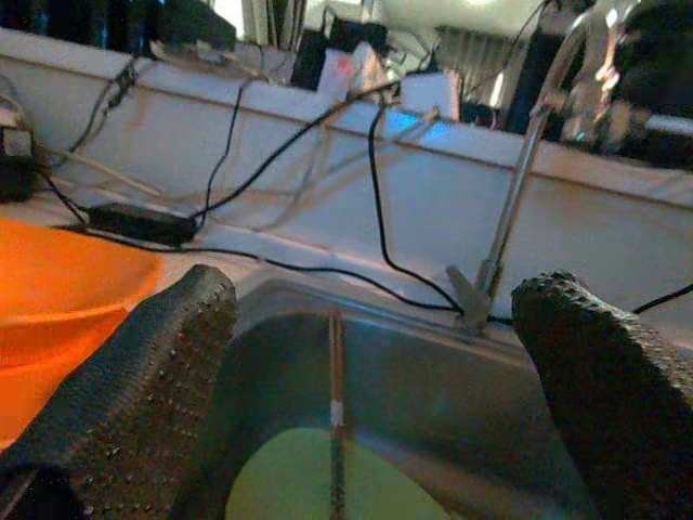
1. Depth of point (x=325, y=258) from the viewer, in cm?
61.7
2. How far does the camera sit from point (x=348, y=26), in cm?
59.3
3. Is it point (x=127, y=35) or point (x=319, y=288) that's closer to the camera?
point (x=319, y=288)
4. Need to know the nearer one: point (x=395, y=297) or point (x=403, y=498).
point (x=403, y=498)
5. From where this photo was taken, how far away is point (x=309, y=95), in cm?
55.8
